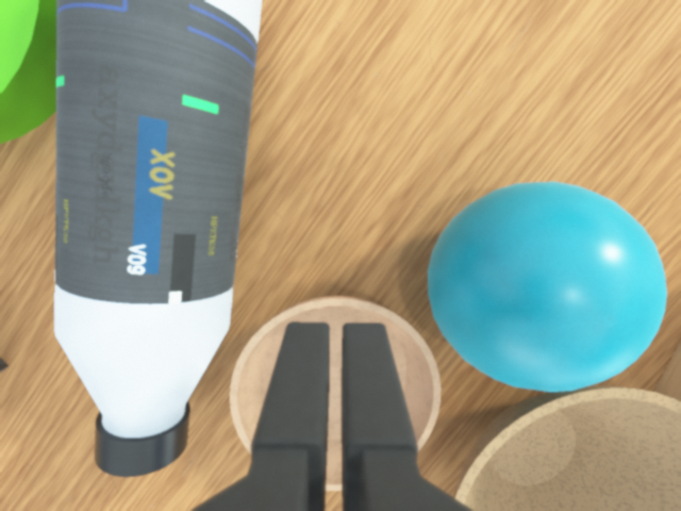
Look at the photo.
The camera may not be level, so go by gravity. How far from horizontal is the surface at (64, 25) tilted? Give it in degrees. 39
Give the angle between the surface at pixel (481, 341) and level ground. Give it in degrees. 52
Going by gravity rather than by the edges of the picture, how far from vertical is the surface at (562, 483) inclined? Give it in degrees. 42
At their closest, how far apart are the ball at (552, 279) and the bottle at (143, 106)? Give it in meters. 0.066
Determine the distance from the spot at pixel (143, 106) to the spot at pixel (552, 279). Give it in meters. 0.108
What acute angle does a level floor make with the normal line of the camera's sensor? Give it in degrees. 79
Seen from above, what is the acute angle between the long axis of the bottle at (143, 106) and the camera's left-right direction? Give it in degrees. 81
